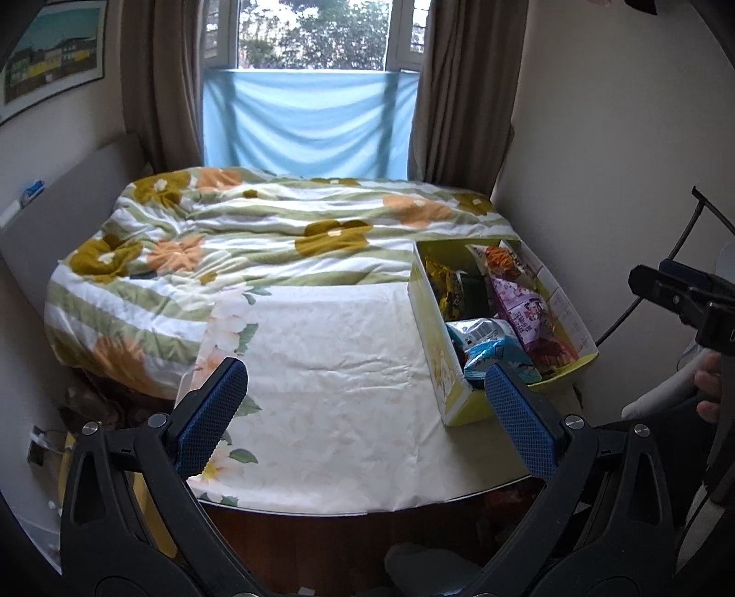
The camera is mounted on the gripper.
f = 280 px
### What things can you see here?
I can see a bed with a flowered quilt, a table with a floral cover, an open box of colourful packets, a window with a blue cloth and brown curtains, a framed picture, part of a person's hand, and the gripper's jaws.

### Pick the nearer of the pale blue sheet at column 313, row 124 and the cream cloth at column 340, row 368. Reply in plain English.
Of the pale blue sheet at column 313, row 124 and the cream cloth at column 340, row 368, the shallower in depth is the cream cloth.

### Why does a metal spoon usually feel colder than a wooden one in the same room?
Metal conducts heat away from your hand faster than wood does, so it feels colder even at the same temperature.

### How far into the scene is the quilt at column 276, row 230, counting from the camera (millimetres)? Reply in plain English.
The quilt at column 276, row 230 has a depth from the camera of 1032 mm.

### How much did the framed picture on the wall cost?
I can't tell what the picture cost from a photo.

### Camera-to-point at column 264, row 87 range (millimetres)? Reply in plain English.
The distance from the camera to the point at column 264, row 87 is 1248 mm.

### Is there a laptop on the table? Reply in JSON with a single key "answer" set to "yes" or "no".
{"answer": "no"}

